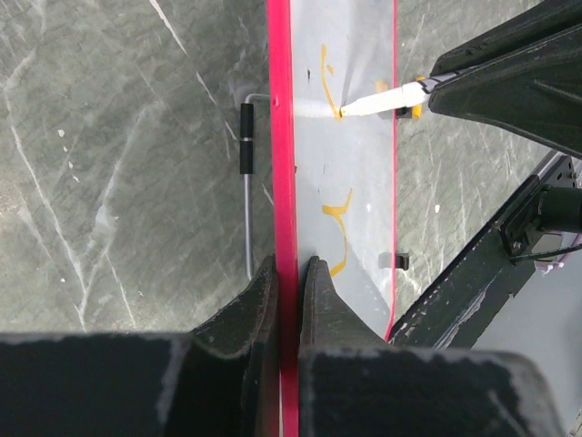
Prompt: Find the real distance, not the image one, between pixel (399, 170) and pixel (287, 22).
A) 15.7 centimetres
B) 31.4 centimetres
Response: B)

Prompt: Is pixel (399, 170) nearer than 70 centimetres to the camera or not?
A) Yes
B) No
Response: A)

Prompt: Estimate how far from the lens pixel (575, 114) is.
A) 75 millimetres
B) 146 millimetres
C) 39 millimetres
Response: B)

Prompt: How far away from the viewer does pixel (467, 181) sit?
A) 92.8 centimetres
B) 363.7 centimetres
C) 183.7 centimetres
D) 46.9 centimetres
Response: D)

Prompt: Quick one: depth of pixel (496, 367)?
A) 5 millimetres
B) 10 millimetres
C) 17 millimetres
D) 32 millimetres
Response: D)

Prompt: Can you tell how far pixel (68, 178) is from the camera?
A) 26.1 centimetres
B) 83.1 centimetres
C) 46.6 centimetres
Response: A)

